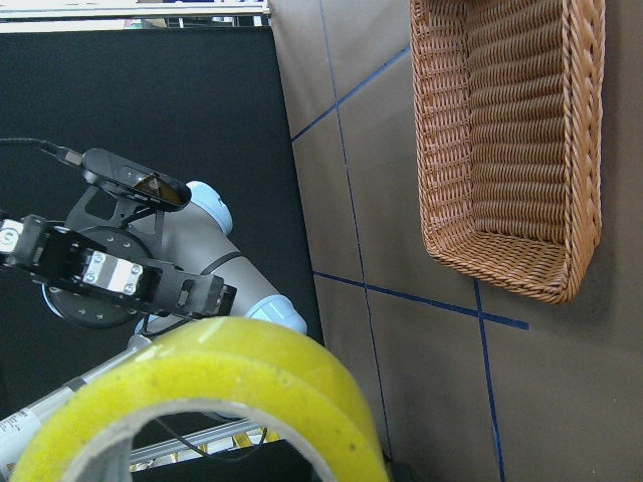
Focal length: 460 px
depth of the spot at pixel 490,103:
54.0cm.
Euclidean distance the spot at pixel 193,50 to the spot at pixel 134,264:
114.5cm.
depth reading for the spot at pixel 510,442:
62.4cm.
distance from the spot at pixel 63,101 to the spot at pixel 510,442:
126.5cm.
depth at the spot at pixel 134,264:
32.1cm.
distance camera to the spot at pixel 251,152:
136.4cm.
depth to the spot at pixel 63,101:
120.8cm.
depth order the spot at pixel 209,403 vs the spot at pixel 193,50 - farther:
The spot at pixel 193,50.
